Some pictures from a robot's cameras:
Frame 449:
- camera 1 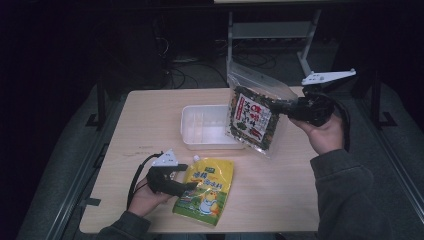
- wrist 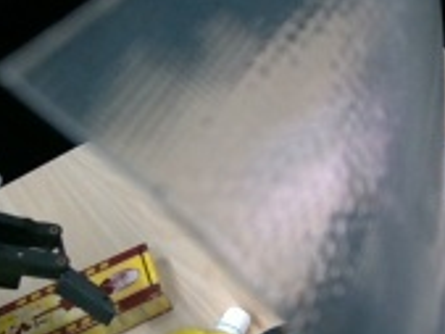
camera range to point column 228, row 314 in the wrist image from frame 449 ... 41.0 cm
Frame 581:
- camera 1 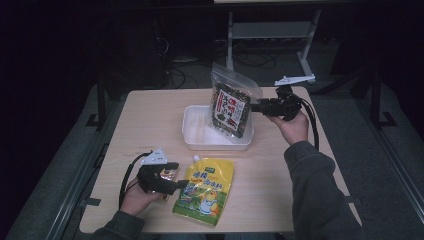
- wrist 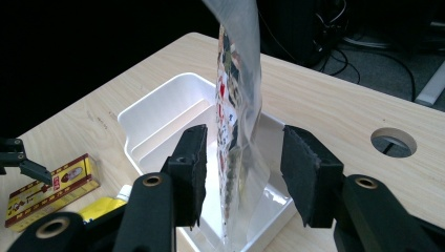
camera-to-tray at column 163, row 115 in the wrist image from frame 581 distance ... 34.2 cm
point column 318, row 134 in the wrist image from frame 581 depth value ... 32.7 cm
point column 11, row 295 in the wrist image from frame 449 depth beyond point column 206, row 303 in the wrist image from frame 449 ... 7.5 cm
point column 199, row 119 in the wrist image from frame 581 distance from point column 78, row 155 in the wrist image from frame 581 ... 25.2 cm
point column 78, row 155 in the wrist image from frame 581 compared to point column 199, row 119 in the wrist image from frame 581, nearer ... point column 199, row 119 in the wrist image from frame 581
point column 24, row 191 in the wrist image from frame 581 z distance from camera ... 34.2 cm
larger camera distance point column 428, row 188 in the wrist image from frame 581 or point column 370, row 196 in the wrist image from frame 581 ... point column 428, row 188 in the wrist image from frame 581
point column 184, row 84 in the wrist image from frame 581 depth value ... 34.0 cm
